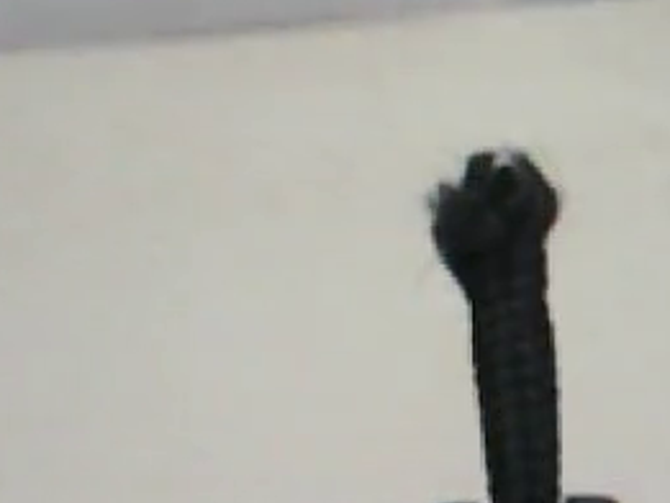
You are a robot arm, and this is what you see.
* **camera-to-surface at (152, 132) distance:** 364 mm
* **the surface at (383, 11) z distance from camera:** 369 mm
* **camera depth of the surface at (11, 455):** 330 mm
